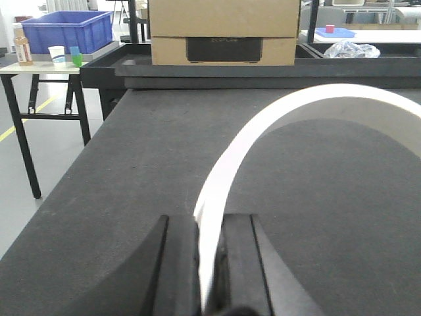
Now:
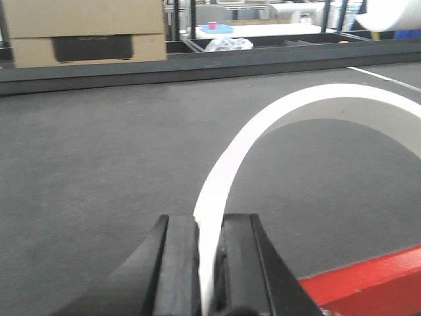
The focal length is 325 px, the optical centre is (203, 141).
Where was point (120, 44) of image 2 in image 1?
[249, 47]
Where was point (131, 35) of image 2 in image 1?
[262, 38]
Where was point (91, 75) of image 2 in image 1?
[217, 76]
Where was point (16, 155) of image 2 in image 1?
[156, 147]
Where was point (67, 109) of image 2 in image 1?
[195, 108]
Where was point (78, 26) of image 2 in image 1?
[213, 28]
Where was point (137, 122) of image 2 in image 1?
hidden
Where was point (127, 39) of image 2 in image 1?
[257, 42]
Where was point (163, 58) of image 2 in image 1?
[291, 63]
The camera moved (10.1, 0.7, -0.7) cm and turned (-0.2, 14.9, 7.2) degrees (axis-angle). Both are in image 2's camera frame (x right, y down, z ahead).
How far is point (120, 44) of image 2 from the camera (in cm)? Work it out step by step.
Same point in image 1: (249, 47)
Lens distortion: small
With the camera's turn undone = (249, 47) rotated by (0.2, -14.9, -7.2) degrees = (152, 46)
Parallax in x = 152 − 120 = 32 px
Pixels from centre = 152 − 203 = -51 px
Depth = (focal length × move right − pixels from centre × move ahead) / parallax = (325 × 10.1 − (-51) × (-0.7)) / 32 = (3282.5 − 35.7) / 32 = 3246.8 / 32 = 101.5 cm
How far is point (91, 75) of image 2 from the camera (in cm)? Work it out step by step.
Same point in image 1: (217, 76)
Lens distortion: small
With the camera's turn undone = (217, 76) rotated by (0.2, -14.9, -7.2) degrees = (123, 77)
Parallax in x = 123 − 91 = 32 px
Pixels from centre = 123 − 203 = -80 px
Depth = (focal length × move right − pixels from centre × move ahead) / parallax = (325 × 10.1 − (-80) × (-0.7)) / 32 = (3282.5 − 56) / 32 = 3226.5 / 32 = 100.8 cm
